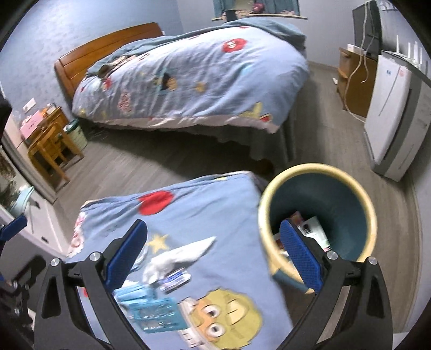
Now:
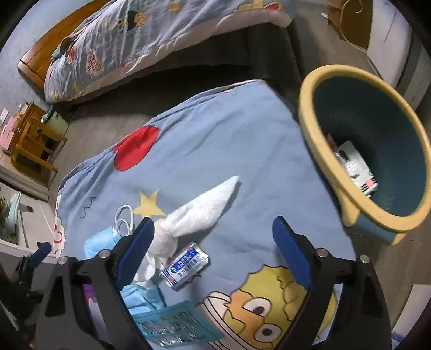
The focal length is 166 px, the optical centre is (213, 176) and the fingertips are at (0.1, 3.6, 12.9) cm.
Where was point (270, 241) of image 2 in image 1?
[224, 275]
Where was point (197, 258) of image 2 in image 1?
[183, 276]
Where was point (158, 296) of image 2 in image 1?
[153, 294]
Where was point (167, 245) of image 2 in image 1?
[168, 266]
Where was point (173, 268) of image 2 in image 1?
[168, 279]
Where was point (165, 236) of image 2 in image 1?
[167, 261]
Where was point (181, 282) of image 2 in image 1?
[170, 288]
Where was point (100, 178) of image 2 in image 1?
[126, 215]
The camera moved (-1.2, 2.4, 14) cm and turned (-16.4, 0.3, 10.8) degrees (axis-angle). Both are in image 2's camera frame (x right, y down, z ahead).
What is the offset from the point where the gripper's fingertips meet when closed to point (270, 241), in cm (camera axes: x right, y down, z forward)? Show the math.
Same point in image 1: (224, 275)
Lens distortion: large, but it mostly cancels out here
With the camera's turn undone = (224, 275) rotated by (16.4, -0.3, -10.8) degrees = (234, 216)
Shift in x = 234 − 270 = -36 px
Pixels from centre = 234 − 213 = 21 px
Depth = (focal length × move right − pixels from centre × move ahead) ÷ shift = (166 × (-1.2) − 21 × 14) ÷ (-36) = (-199.2 − 294) ÷ (-36) = -493.2 ÷ (-36) = 13.7 cm
Right of the camera ≈ 5.2 cm
Down from the camera ≈ 6.0 cm
Offset = (right, down, depth) − fingertips = (5.2, 6.0, 13.7) − (0.1, 3.6, 12.9) = (5.1, 2.4, 0.8) cm
Between the fingers? no
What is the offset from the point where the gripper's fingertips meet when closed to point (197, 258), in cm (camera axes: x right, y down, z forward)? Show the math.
Same point in image 1: (183, 276)
Lens distortion: too large to triangulate
Depth ≈ 15.0 cm
Right of the camera ≈ -1.6 cm
Down from the camera ≈ 8.2 cm
Offset = (right, down, depth) − fingertips = (-1.6, 8.2, 15.0) − (0.1, 3.6, 12.9) = (-1.7, 4.6, 2.1) cm
Between the fingers? no
